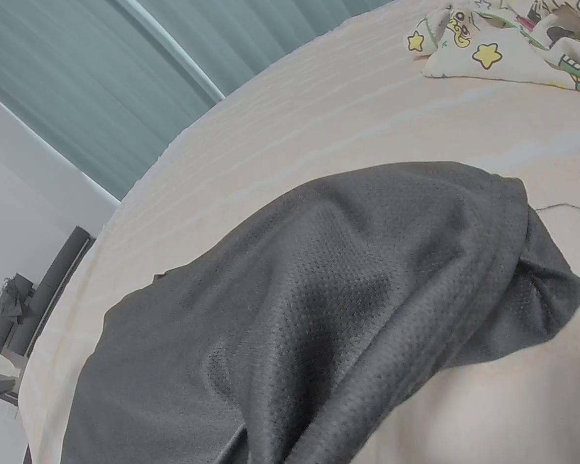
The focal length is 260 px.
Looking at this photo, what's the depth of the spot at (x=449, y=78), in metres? 0.187 m
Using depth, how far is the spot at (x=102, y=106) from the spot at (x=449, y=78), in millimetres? 2174 mm
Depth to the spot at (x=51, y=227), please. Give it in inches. 68.6 in
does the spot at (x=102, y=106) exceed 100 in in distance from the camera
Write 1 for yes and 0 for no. 0
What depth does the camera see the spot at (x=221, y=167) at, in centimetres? 36.2 cm
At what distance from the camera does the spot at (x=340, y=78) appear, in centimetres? 34.1 cm
